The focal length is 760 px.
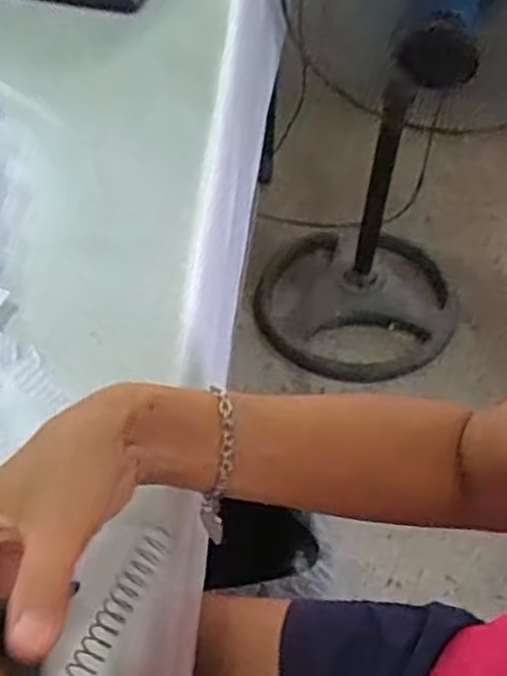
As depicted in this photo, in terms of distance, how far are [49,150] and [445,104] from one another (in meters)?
0.59

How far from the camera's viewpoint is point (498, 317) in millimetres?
1483

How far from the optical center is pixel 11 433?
44.1 centimetres

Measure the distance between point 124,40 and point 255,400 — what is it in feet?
1.45

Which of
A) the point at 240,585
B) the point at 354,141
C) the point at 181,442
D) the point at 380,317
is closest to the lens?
the point at 181,442

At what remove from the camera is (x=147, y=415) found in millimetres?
345

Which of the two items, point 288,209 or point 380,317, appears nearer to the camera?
point 380,317

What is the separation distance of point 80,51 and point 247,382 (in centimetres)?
78.2

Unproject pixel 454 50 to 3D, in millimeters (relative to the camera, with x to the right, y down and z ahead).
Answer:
(223, -316, 938)

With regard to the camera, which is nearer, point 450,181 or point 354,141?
point 450,181

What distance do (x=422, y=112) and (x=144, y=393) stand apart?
823 millimetres

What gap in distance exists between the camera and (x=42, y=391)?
46.0 cm

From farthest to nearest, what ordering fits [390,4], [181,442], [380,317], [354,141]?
[354,141]
[380,317]
[390,4]
[181,442]

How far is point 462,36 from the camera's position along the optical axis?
2.988 ft

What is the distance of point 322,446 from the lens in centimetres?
39.2

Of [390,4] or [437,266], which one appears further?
[437,266]

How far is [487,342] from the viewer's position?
4.617 ft

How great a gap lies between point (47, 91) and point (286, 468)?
0.45m

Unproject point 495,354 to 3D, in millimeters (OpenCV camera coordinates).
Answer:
(425, 36, 1386)

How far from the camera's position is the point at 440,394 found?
4.595 ft

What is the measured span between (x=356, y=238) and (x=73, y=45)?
99.4 centimetres

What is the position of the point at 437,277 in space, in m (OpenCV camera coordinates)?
(0.344, -0.105, 1.498)

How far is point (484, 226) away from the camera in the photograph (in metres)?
1.52
